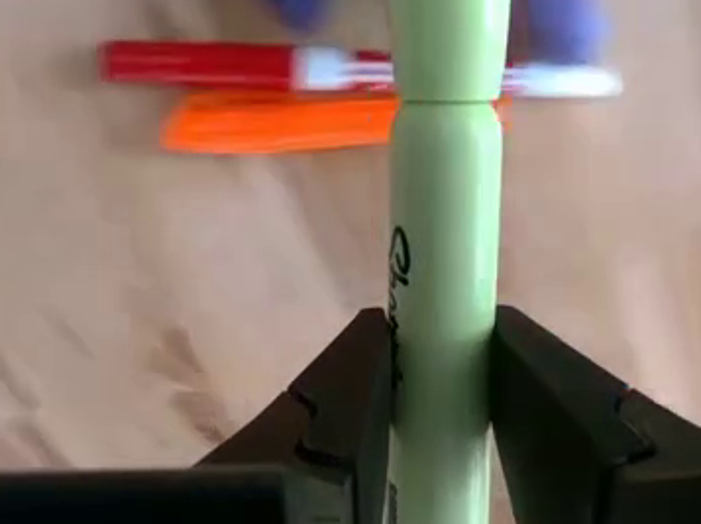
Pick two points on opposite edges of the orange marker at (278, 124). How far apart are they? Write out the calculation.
Actual size ≈ 1.4 cm
Edge pixels: (278, 93), (278, 154)
Size in the image = 154 − 93 = 61 px
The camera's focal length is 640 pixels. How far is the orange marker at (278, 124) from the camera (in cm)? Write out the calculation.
Distance from the camera = focal length × actual size / size in the image = 640 × 1.4 / 61 = 14.7 cm
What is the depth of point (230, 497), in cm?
3.5
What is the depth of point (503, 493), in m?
0.237
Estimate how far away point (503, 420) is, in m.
0.090
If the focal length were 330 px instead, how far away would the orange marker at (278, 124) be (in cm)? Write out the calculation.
Distance from the camera = focal length × actual size / size in the image = 330 × 1.4 / 61 = 7.6 cm
